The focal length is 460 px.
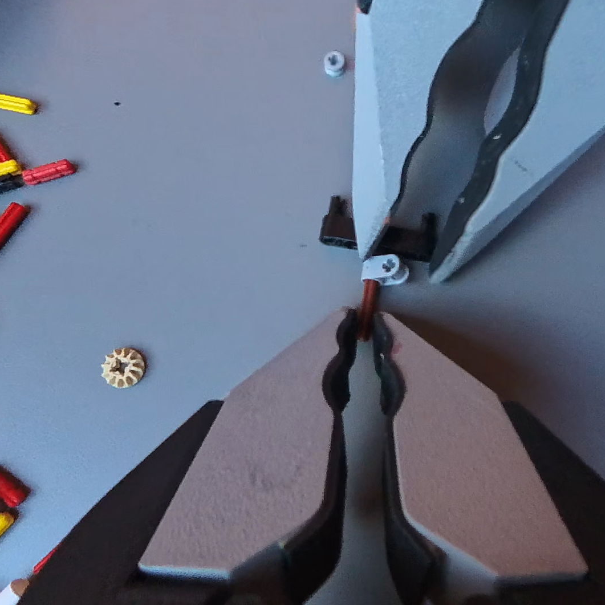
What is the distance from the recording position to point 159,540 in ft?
0.223

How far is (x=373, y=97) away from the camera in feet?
0.402

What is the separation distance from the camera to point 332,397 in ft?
0.333

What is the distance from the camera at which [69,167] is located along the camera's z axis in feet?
0.581

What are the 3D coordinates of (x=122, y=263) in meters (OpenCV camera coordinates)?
(-0.058, -0.011, 0.168)

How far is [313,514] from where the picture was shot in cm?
6.9

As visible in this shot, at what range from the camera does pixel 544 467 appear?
0.072 m

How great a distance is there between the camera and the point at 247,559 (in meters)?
0.063

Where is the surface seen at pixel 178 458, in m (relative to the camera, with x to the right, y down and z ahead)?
(-0.021, 0.029, 0.083)

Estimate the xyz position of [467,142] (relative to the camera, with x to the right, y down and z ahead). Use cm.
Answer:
(6.2, -5.7, 17.0)

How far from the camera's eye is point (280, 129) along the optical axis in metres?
0.179

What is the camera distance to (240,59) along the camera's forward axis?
0.189 metres
